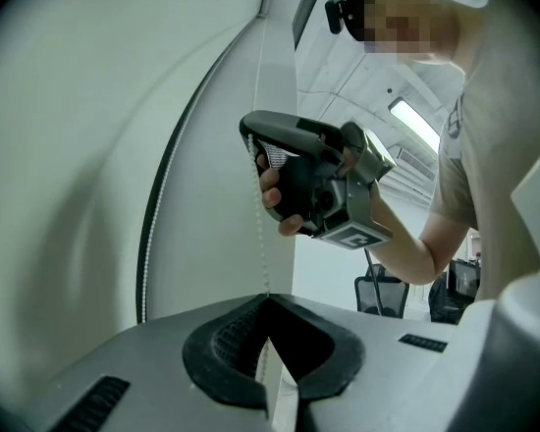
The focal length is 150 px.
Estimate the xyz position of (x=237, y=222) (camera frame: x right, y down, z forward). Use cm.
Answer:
(-5.2, 1.0, 23.3)

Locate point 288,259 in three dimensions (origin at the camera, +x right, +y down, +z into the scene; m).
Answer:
(0.030, 0.072, 0.237)

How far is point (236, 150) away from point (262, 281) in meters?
0.23

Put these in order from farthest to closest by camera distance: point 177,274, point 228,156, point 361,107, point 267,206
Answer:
point 361,107, point 228,156, point 177,274, point 267,206

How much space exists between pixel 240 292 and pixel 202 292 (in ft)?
0.19

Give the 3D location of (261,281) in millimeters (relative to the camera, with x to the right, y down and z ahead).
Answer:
(-13, 103, 221)

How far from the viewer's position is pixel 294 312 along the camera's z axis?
75 mm

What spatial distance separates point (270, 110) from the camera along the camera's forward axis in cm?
29.6

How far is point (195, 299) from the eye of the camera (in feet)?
0.64

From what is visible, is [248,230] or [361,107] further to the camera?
[361,107]

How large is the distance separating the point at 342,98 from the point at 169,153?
1924mm

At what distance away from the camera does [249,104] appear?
289 mm

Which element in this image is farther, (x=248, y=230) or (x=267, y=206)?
(x=248, y=230)

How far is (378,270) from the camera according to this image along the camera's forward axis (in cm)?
122.3

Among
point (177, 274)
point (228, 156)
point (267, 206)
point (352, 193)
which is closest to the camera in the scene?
point (352, 193)

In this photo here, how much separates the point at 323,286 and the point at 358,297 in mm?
666

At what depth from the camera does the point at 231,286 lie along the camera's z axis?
211mm

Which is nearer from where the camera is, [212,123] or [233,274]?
[233,274]

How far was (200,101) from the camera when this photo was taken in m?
0.27

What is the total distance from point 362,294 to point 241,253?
1542 mm

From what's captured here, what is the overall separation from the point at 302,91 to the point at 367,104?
0.77 meters

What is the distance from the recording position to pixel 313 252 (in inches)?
75.71

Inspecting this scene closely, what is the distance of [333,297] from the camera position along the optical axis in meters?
1.84
